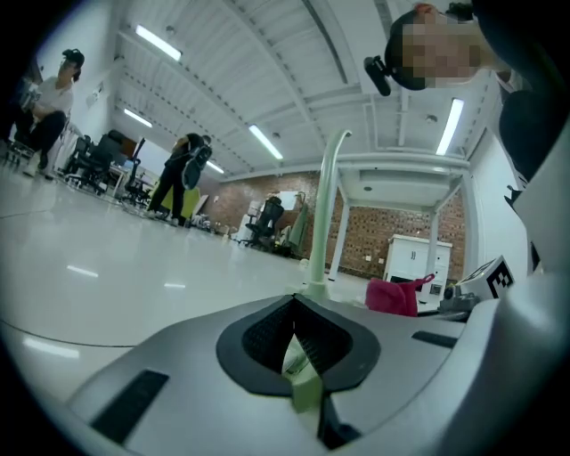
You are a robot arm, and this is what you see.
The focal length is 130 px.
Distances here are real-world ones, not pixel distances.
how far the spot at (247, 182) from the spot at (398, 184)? 5.15 m
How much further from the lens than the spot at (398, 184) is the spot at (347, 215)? 0.57 m
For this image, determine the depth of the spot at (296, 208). 3.09 m
